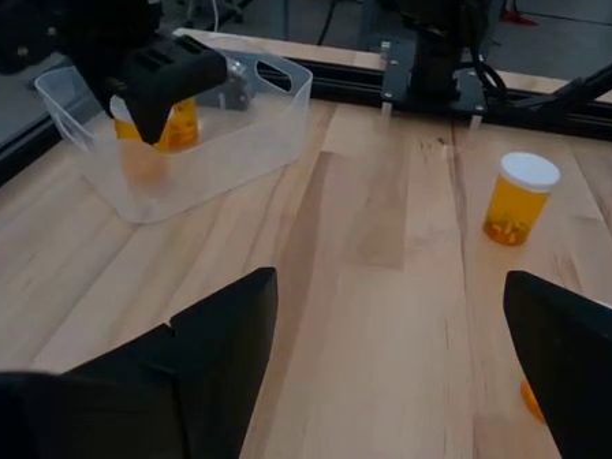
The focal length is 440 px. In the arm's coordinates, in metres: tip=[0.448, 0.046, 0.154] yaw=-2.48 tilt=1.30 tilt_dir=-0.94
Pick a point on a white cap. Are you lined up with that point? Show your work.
White cap: at (530, 172)
Going straight down, the gripper lands: below the image
Error right in the image: about 0.130 m
Error up in the image: about 0.218 m
Image right, in the arm's axes = (cos(yaw), sin(yaw)) = (cos(-2.48), sin(-2.48)) = (-0.789, -0.614)
Image up, in the arm's axes = (-sin(yaw), cos(yaw)) = (0.614, -0.789)
Move = error right * image right + error up * image up = 0.130 * (-0.789, -0.614) + 0.218 * (0.614, -0.789) = (0.031, -0.252) m
Goal = tip + move = (0.448, 0.046) + (0.031, -0.252) = (0.479, -0.206) m
Distance to move = sqrt(0.031^2 + (-0.252)^2) = 0.254 m
Lined up (within 0.02 m)? 0.254 >= 0.02, so no
